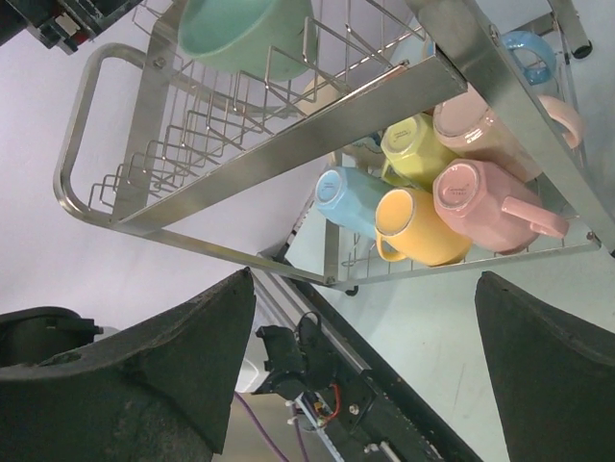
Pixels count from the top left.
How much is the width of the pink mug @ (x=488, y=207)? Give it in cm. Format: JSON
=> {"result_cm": 7.5}
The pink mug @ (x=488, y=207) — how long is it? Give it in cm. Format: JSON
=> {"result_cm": 12.2}
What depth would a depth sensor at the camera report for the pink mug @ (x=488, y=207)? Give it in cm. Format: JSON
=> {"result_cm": 38.2}
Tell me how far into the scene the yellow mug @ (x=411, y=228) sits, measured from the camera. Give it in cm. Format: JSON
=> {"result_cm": 43.4}
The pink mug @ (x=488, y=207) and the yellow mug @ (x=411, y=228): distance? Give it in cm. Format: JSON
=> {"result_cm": 8.6}
